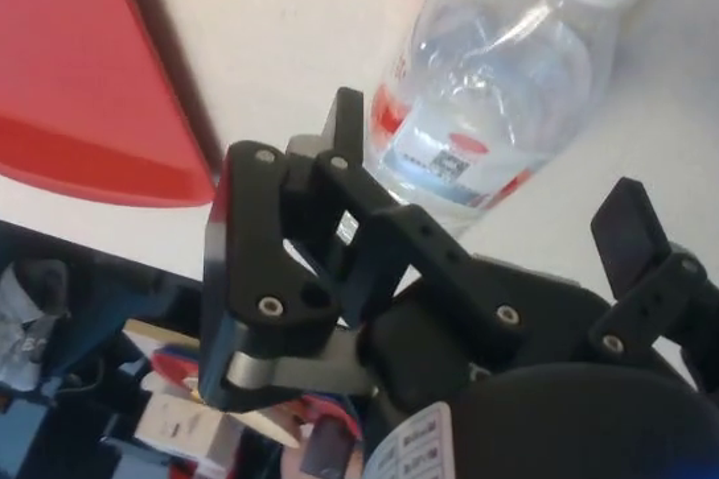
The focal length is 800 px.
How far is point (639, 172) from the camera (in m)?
0.35
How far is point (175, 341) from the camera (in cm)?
132.8
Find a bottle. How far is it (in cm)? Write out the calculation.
Position in the image: (508, 75)
Edge pixels: (424, 3), (599, 100)
Apparent size = √((599 − 424)² + (100 − 3)²) = 200 px
Physical size ≈ 6.3 cm
Distance = focal length × physical size / apparent size = 800 × 6.3 / 200 = 25.2 cm
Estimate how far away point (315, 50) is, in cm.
34.6
